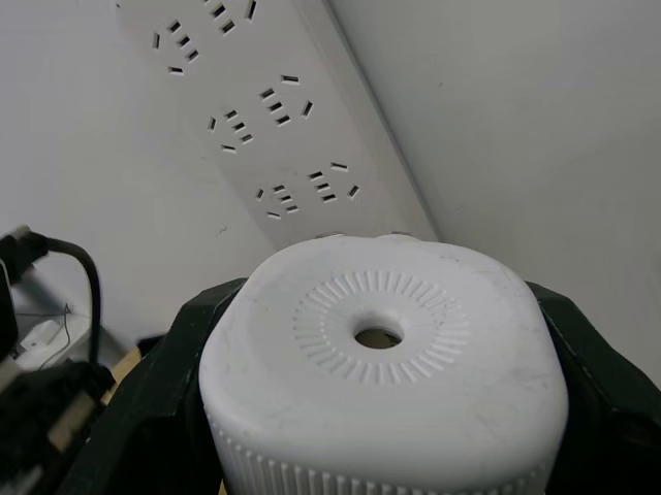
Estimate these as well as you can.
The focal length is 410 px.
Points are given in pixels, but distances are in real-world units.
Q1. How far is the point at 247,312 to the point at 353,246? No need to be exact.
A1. 29 millimetres

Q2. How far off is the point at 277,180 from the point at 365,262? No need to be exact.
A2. 117 millimetres

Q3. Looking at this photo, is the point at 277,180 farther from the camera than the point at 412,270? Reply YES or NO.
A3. YES

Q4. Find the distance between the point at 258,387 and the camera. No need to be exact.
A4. 57 millimetres

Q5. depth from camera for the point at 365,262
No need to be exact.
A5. 81 millimetres

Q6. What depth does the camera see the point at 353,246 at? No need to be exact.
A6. 87 millimetres

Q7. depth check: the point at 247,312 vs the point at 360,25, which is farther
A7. the point at 360,25

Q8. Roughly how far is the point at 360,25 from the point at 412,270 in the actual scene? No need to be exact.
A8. 144 millimetres

